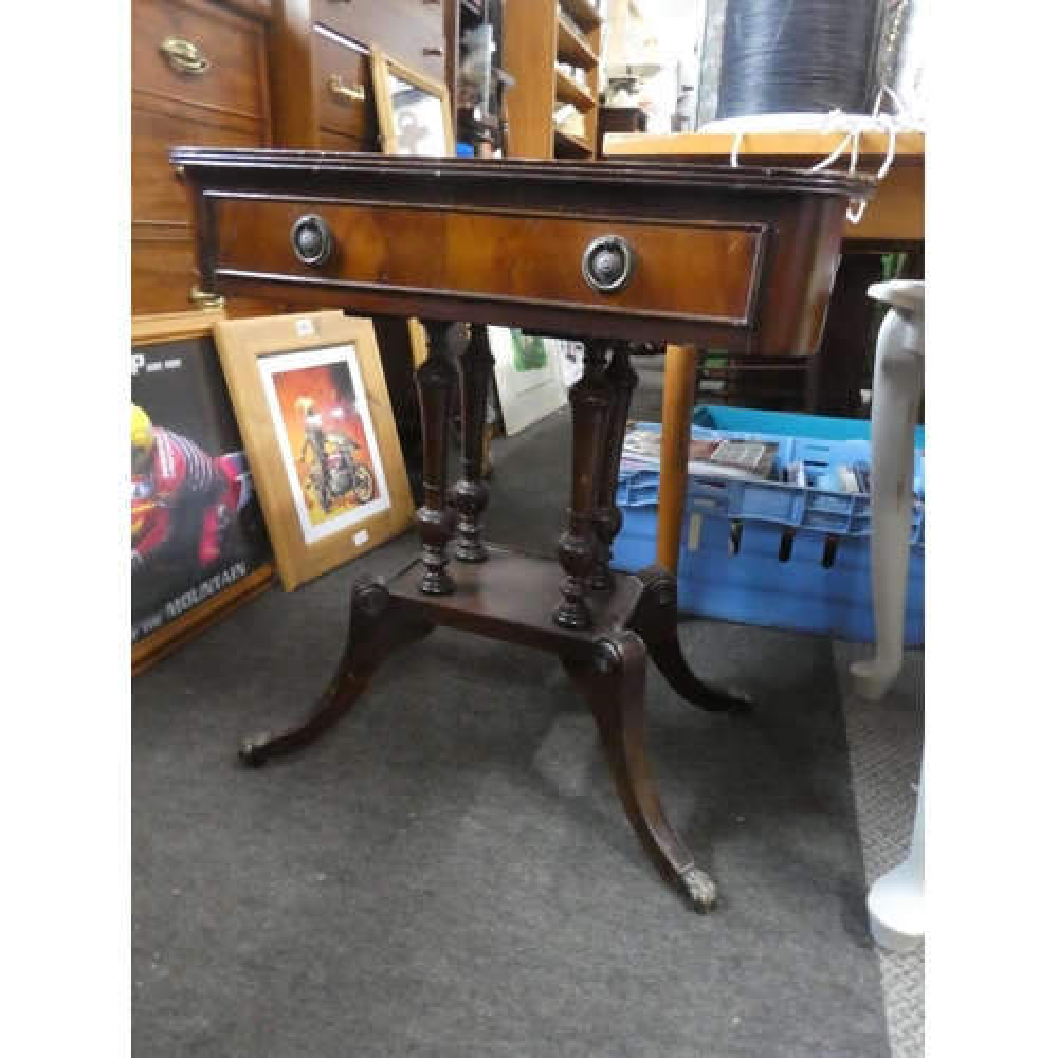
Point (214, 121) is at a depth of 58.5 in.
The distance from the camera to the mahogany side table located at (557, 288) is 34.5 in.
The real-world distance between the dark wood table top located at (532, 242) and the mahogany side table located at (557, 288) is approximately 1.7 in.
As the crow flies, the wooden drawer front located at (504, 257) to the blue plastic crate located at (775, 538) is 30.5 in.
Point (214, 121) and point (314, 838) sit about 38.4 in from each other.
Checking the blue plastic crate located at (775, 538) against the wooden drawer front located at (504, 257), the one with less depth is the wooden drawer front.
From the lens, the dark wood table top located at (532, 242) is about 34.5 in away.
